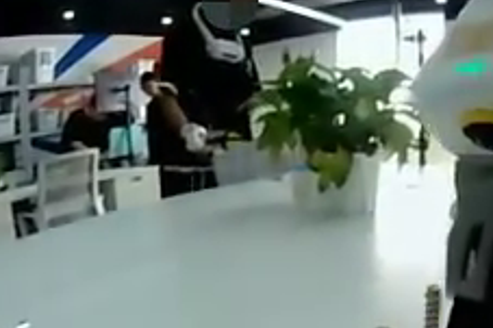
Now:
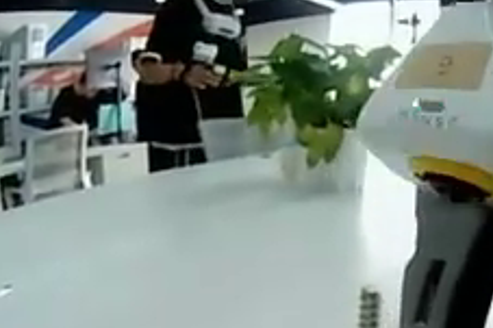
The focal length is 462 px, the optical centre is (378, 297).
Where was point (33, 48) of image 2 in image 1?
[42, 72]
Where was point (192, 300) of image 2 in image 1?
out of view
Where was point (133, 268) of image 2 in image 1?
[148, 300]
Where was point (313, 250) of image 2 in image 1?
[327, 279]
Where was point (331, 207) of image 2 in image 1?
[343, 232]
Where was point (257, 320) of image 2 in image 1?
out of view
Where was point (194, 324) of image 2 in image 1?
out of view
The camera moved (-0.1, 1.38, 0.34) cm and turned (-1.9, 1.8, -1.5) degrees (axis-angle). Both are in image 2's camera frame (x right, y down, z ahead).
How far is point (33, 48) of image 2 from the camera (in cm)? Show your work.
In image 1: (42, 72)
Lens distortion: too large to triangulate
Depth ≈ 345.5 cm
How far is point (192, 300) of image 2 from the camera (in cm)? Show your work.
In image 1: out of view, so can't triangulate
Depth ≈ 40.1 cm
